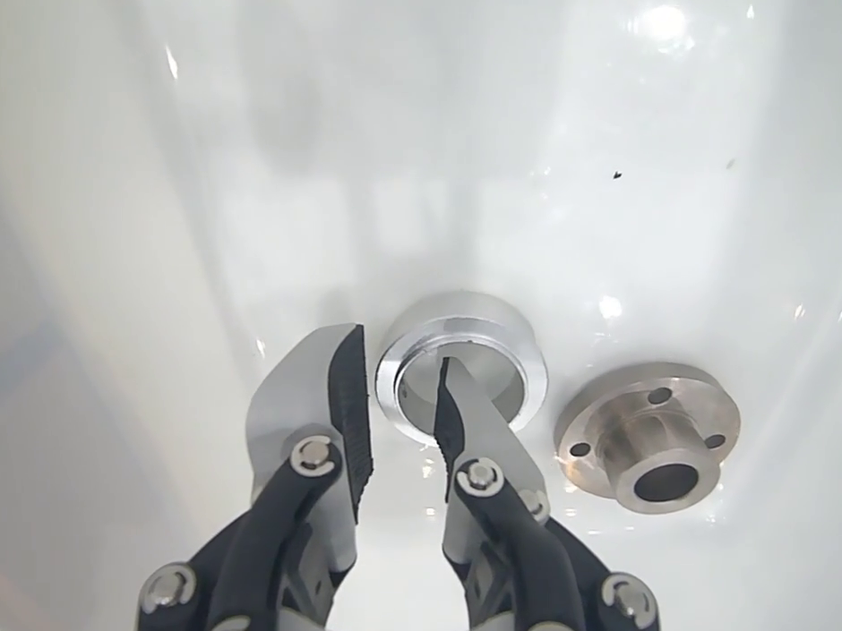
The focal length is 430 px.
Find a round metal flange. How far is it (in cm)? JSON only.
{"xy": [645, 438], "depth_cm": 12.4}
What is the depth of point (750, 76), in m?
0.086
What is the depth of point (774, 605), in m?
0.209
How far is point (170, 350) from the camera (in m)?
0.141
